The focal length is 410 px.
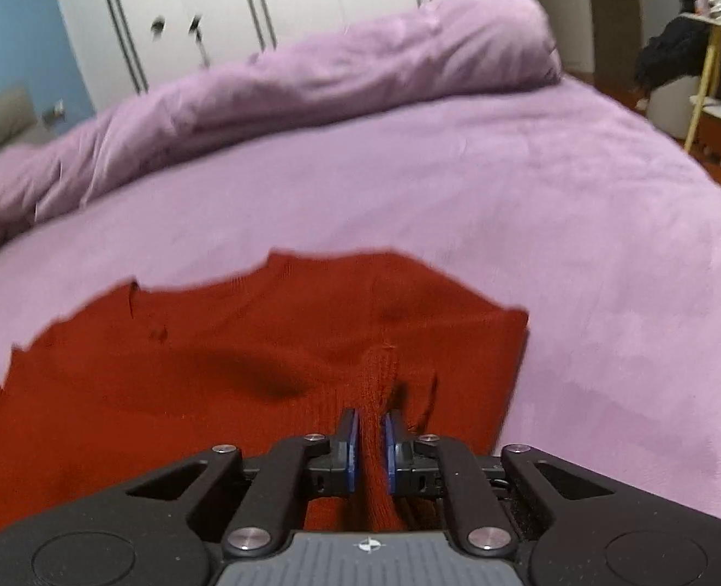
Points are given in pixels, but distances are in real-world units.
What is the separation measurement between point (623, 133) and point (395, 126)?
1.043ft

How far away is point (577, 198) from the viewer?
0.307 metres

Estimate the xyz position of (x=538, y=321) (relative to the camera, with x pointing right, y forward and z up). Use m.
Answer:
(0.103, 0.220, -0.015)

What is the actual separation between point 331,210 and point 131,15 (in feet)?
7.457

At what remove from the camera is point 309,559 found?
0.050 m

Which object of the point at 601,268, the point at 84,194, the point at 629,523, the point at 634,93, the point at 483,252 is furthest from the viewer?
the point at 634,93

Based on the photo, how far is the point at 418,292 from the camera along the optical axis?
0.238 metres

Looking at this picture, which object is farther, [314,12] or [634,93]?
[634,93]

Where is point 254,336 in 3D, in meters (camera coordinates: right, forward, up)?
(-0.069, 0.259, -0.028)

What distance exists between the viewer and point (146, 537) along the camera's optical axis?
49 millimetres

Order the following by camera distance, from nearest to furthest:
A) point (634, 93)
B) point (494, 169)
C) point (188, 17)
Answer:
point (494, 169) < point (188, 17) < point (634, 93)

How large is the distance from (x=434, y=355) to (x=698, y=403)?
0.480ft

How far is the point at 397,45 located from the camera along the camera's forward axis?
660 millimetres

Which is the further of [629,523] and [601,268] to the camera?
[601,268]

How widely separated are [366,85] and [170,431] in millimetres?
630

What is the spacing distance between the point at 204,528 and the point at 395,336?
0.164m

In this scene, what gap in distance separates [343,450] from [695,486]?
0.157m

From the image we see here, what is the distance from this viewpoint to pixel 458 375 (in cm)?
19.1

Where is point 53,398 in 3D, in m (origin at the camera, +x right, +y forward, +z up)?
(-0.236, 0.238, -0.074)

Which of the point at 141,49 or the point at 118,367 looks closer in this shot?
the point at 118,367

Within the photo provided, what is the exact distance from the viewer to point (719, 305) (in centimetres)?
18.5

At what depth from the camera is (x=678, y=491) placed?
119mm

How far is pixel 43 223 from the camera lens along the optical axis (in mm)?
820
